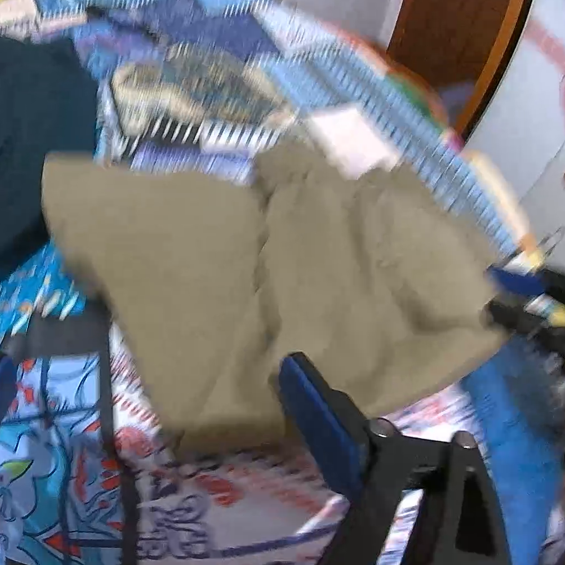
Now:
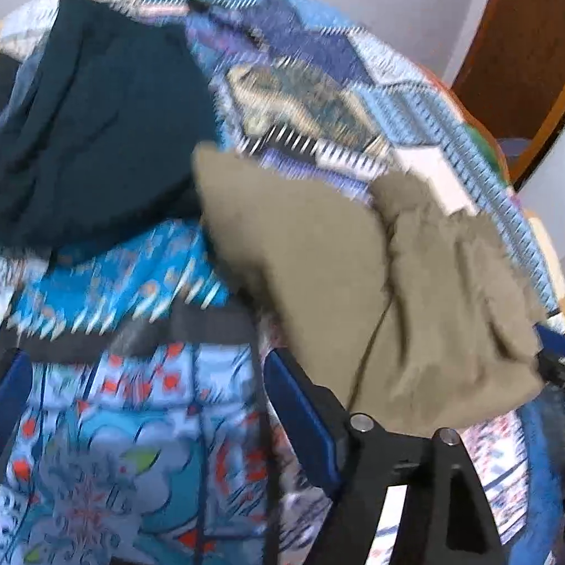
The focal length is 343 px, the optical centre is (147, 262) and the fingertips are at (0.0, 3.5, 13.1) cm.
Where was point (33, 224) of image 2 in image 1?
out of view
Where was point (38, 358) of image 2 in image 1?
out of view
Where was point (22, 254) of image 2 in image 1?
out of view
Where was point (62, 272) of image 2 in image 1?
out of view
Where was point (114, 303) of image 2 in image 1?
[3, 324]
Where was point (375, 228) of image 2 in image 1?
[255, 207]
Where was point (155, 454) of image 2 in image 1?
[29, 462]
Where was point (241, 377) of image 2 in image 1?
[88, 384]
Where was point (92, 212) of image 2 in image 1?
out of view
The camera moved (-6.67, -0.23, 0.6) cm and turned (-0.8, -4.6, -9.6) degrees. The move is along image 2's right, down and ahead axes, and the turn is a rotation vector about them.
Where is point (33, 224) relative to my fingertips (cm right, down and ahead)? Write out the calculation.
Same point in image 1: out of view, so can't triangulate
Depth ≈ 27.4 cm
Right of the camera ≈ -9.5 cm
Down from the camera ≈ -3.2 cm
From the fingertips = (right, down, depth) - fingertips = (-9.5, -3.2, 27.4) - (0.0, 3.5, 13.1) = (-9.5, -6.7, 14.3) cm
Would closing now pinch that exact spot? no
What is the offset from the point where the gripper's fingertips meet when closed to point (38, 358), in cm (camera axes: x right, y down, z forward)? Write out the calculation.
Same point in image 1: out of view, so can't triangulate
Depth ≈ 23.3 cm
Right of the camera ≈ -7.9 cm
Down from the camera ≈ 7.0 cm
From the fingertips = (right, down, depth) - fingertips = (-7.9, 7.0, 23.3) - (0.0, 3.5, 13.1) = (-7.9, 3.5, 10.2) cm
Would closing now pinch that exact spot? no
